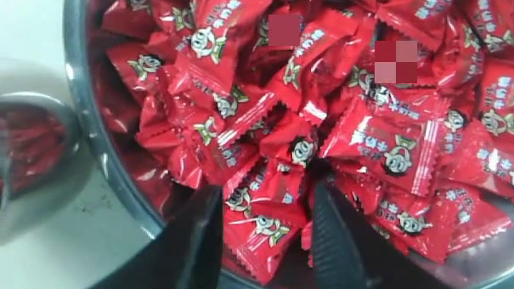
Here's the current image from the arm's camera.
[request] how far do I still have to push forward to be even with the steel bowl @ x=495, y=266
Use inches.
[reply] Approx. 1.5 inches.
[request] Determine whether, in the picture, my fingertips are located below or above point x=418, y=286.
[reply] Above.
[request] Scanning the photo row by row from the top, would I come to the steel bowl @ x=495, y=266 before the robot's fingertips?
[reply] No.
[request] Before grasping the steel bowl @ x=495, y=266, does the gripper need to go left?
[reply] no
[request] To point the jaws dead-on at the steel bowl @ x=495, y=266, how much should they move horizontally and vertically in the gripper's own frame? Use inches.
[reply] Right: 3.7 inches and down: 2.1 inches.
